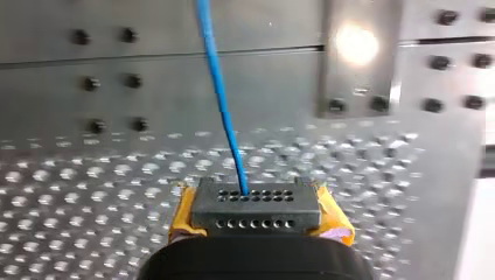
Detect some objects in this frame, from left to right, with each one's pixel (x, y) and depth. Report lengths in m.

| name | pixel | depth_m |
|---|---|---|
| metal plate | [33, 30] | 0.229 |
| black bolt | [78, 36] | 0.231 |
| metal plate | [86, 191] | 0.267 |
| black bolt | [89, 83] | 0.241 |
| black bolt | [96, 126] | 0.250 |
| black bolt | [130, 35] | 0.232 |
| black bolt | [133, 81] | 0.241 |
| black bolt | [139, 124] | 0.251 |
| black bolt | [335, 105] | 0.249 |
| metal plate | [362, 43] | 0.236 |
| black bolt | [380, 103] | 0.249 |
| metal plate | [420, 16] | 0.235 |
| black bolt | [430, 105] | 0.255 |
| black bolt | [436, 62] | 0.245 |
| black bolt | [445, 18] | 0.236 |
| black bolt | [471, 102] | 0.256 |
| black bolt | [483, 61] | 0.246 |

